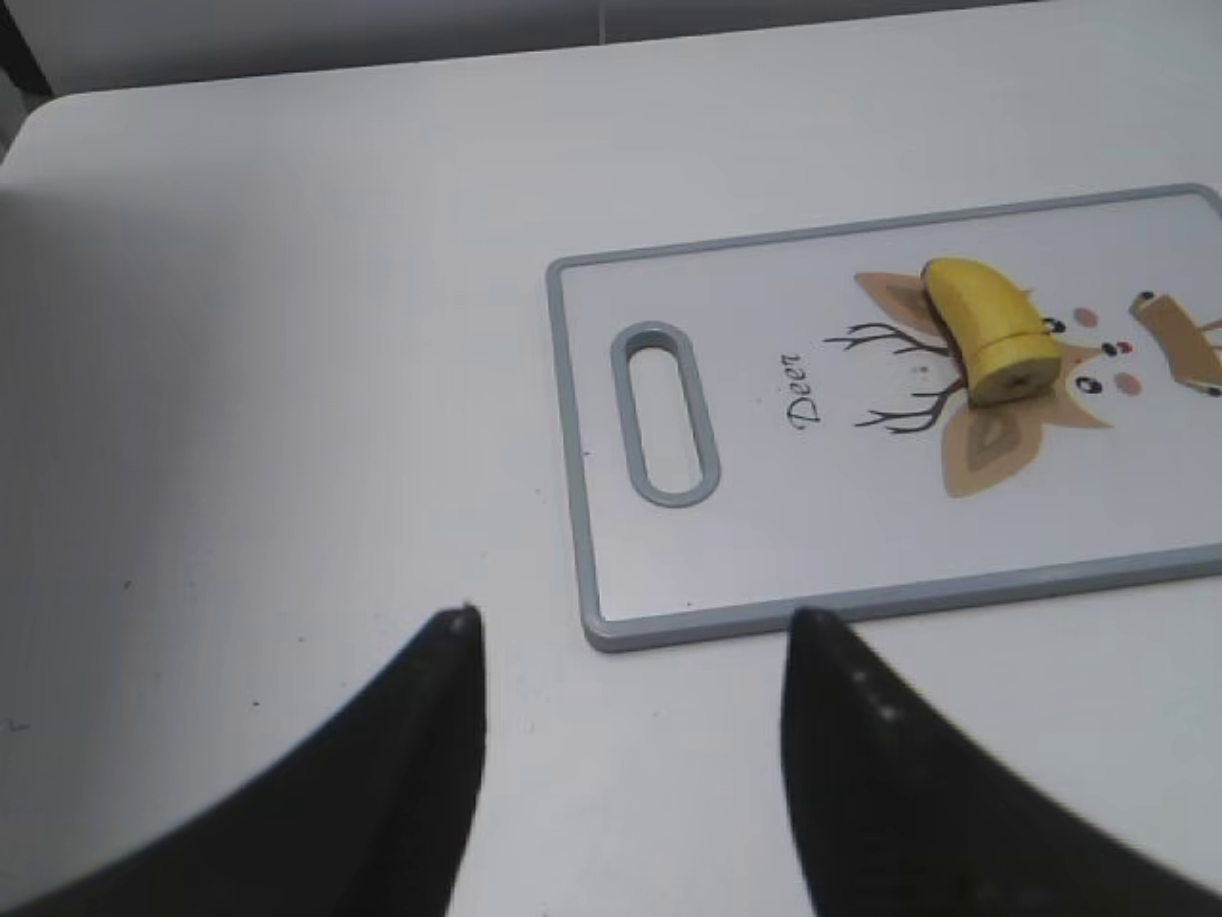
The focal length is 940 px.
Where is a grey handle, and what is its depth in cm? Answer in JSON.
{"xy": [642, 335], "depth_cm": 45.1}
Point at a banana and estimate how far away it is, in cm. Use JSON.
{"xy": [1007, 348], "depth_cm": 39.8}
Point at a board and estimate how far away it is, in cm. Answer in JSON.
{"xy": [854, 491], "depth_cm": 38.8}
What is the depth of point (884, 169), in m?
0.530
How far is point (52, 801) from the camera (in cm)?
32.8
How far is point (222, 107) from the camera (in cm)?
60.1
